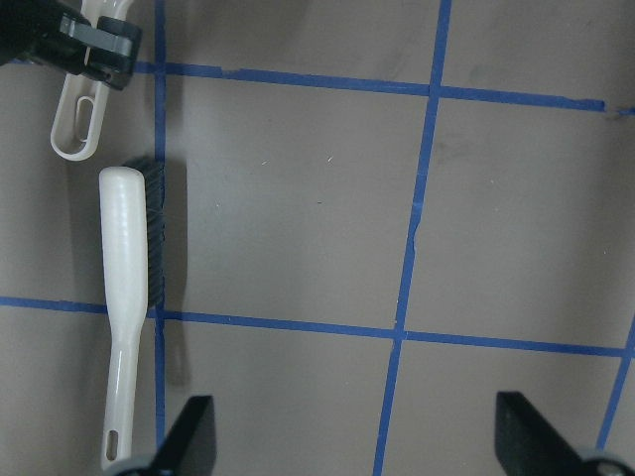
**How far away does point (206, 159) sit from the point where this was shot?**
43.0 centimeters

**the depth at point (448, 330)?**
47.2 centimeters

**Based on this photo, what's the distance between point (301, 177) and point (206, 159)?**
8.9 centimeters

